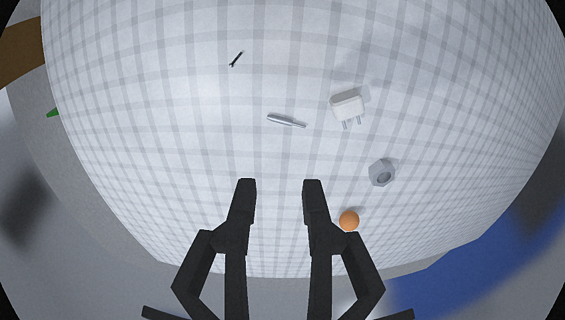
- Tell me how much more distant the spot at 360,205 is than the charger at pixel 347,107. Answer in millimeters. No need to be exact.
- 146 mm.
- From the camera's point of view, how much farther is the nut at pixel 379,169 than the plug at pixel 284,121? Answer in millimeters. No need to be exact.
- 36 mm.
- What distance is the spot at 148,231 from the camera at? Answer in millimeters. No need to be exact.
- 424 mm.
